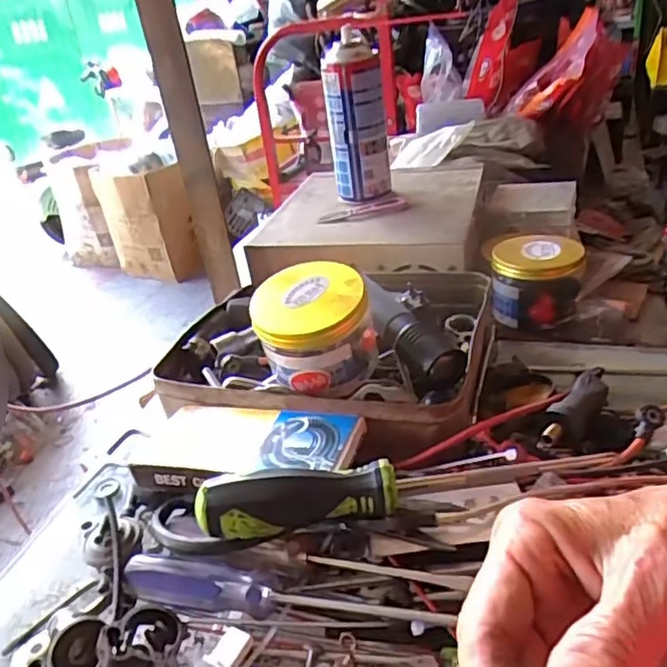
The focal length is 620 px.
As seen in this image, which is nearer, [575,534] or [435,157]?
[575,534]

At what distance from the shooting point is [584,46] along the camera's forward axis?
1.055 m

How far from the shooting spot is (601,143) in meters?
1.147

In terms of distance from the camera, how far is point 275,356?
1.401ft

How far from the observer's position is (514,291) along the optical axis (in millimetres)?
571

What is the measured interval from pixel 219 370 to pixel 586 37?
94.0cm

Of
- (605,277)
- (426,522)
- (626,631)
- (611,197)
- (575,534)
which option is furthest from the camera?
(611,197)

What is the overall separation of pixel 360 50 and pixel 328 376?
397 mm

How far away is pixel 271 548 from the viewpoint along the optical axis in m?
0.352

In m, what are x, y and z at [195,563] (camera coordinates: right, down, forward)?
(-0.079, 0.131, 0.353)

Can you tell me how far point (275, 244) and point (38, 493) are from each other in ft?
5.720

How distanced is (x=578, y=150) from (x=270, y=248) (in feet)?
2.626

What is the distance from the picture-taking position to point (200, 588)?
0.346 m

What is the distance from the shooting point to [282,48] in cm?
145.1

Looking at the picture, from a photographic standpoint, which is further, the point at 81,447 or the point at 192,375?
the point at 81,447

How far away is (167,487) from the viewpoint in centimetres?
39.3

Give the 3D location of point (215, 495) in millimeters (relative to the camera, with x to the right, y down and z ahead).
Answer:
(-62, 86, 327)

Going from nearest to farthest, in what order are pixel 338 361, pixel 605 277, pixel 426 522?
pixel 426 522, pixel 338 361, pixel 605 277

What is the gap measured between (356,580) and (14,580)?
8.83 inches

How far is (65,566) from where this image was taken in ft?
1.305

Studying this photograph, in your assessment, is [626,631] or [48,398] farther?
[48,398]

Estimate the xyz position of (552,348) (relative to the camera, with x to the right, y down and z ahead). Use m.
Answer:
(0.194, 0.013, 0.548)

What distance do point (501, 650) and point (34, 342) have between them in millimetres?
2621
